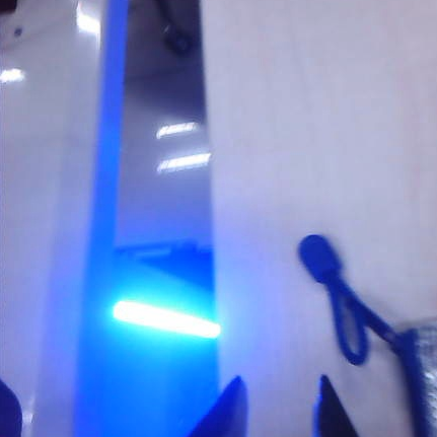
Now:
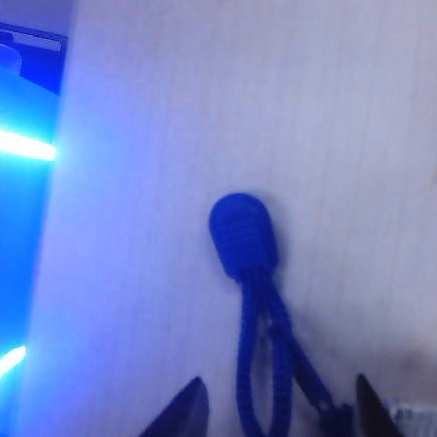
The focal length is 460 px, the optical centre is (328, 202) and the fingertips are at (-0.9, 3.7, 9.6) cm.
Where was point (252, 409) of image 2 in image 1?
[347, 345]
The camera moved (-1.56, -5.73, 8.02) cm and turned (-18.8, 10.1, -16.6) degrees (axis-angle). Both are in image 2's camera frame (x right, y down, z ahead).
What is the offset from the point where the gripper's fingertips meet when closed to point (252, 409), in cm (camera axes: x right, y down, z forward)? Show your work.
Same point in image 1: (347, 345)
Lens distortion: small
Corrected for the turn = (347, 345) rotated by (18.8, -10.1, 16.6) degrees = (248, 180)
Disparity in y = 180 - 409 = -229 px
Pixels from centre = 180 - 202 = -22 px
Depth = (focal length · move down - pixels from centre · move ahead) / disparity = (460 · (-5.73) - (-22) · 8.02) / (-229) = (-2635.8 - (-176.44)) / (-229) = -2459.36 / (-229) = 10.7 cm
Right of the camera = (x - centre x) · depth / focal length = (252 - 328) · 10.7 / 460 = -1.8 cm
Down from the camera = (y - centre y) · depth / focal length = (409 - 202) · 10.7 / 460 = 4.8 cm
Offset = (right, down, depth) - fingertips = (-1.8, 4.8, 10.7) - (-0.9, 3.7, 9.6) = (-0.9, 1.1, 1.1) cm
Between the fingers? maybe
